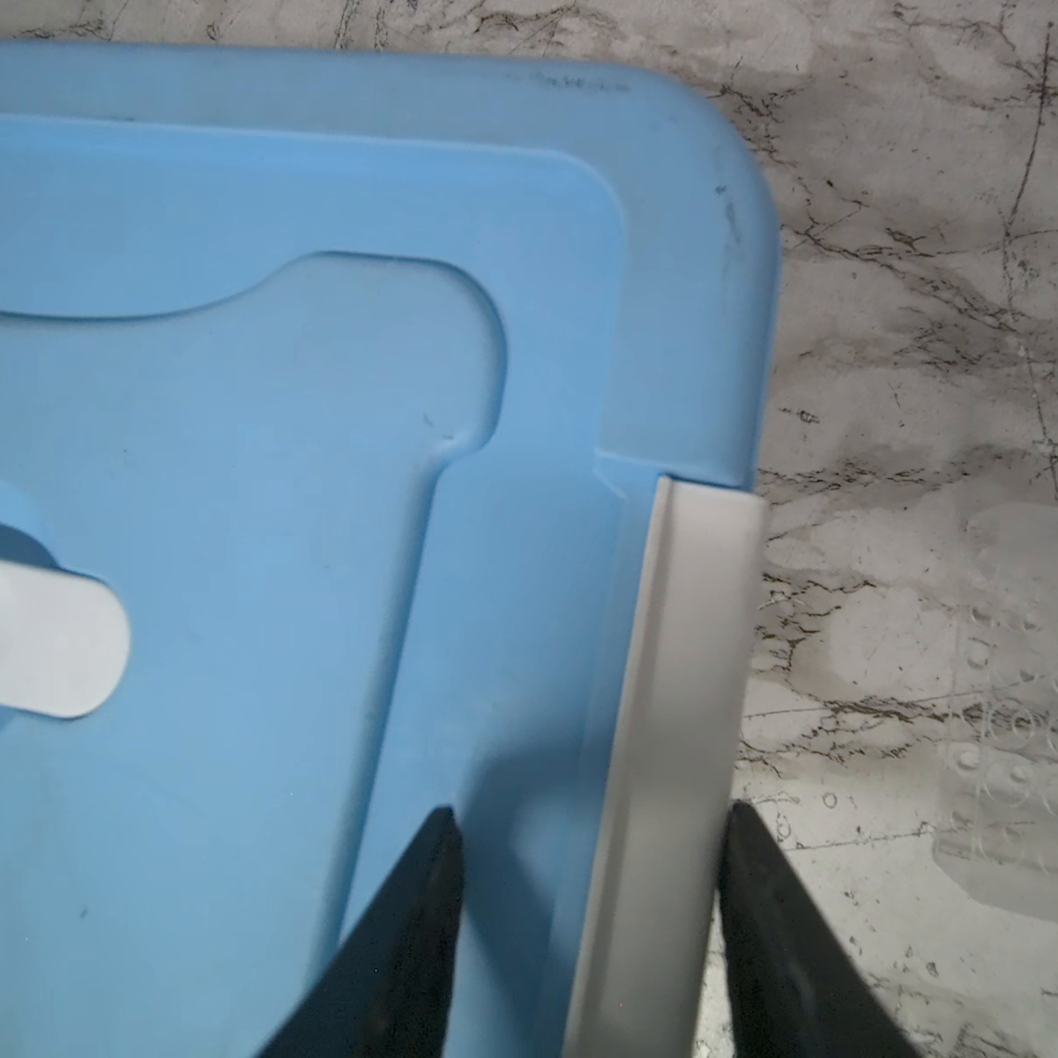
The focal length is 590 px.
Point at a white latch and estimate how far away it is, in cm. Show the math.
Position in the image: (672, 685)
Edges: (610, 767), (730, 786)
Size in pixels = sqrt((730 - 610)**2 + (786 - 767)**2) = 121 px
True size ~ 1.8 cm
Distance from the camera = focal length * true size / size in pixels = 590 * 1.8 / 121 = 8.8 cm
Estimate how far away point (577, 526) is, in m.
0.099
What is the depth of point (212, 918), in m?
0.102
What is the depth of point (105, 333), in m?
0.125
